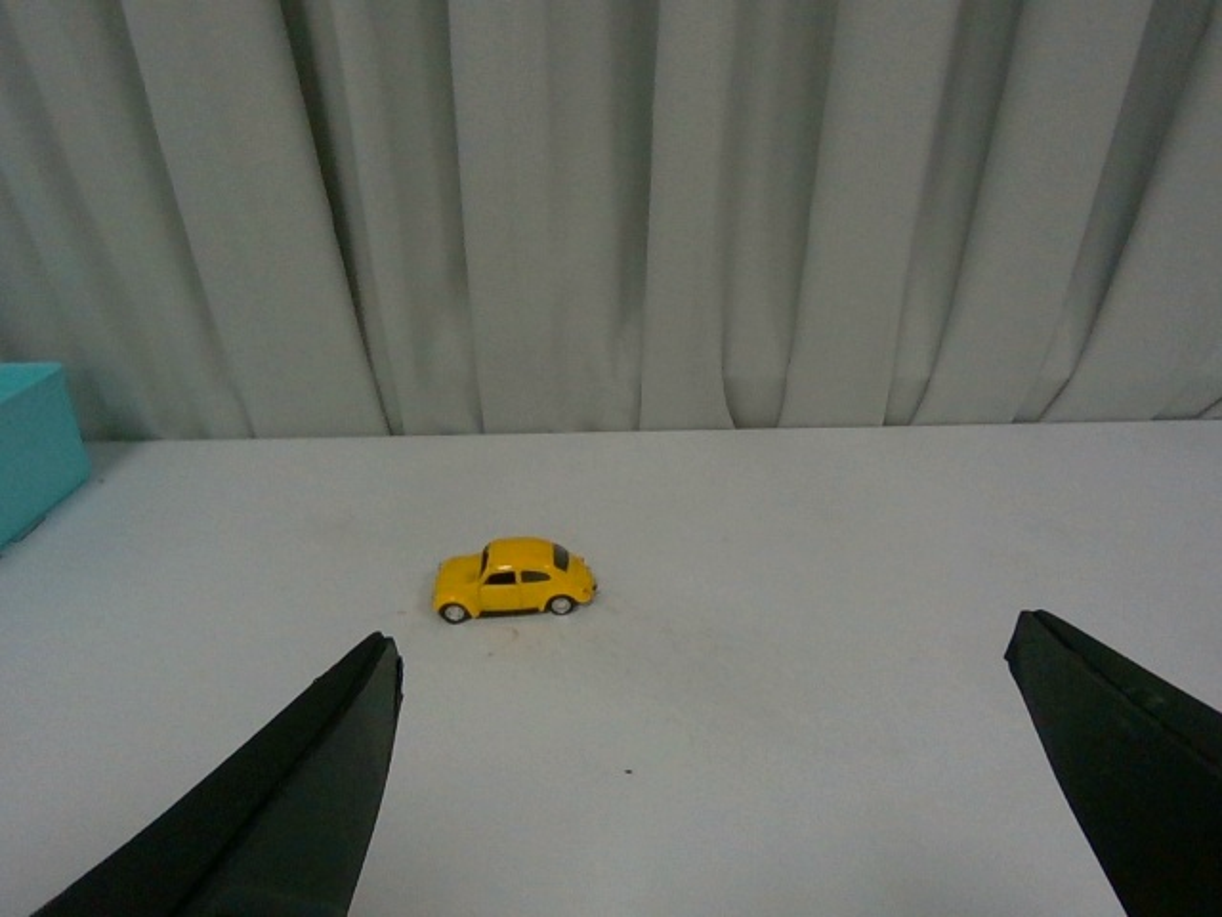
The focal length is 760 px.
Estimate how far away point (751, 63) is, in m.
0.520
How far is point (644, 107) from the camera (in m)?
0.539
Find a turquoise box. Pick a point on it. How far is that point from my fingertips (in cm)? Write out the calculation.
Where the fingertips would meet: at (671, 638), depth ~ 10.0 cm
Turquoise box: at (44, 463), depth ~ 60.6 cm
Ahead = object depth - fingertip depth = 60.6 - 10.0 = 50.6 cm
Right of the fingertips ~ -46.4 cm
Down from the fingertips ~ -2.6 cm
Total distance = sqrt(ahead**2 + right**2 + down**2) = sqrt(50.6**2 + (-46.4)**2 + (-2.6)**2) = 68.7 cm
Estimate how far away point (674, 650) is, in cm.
46.4
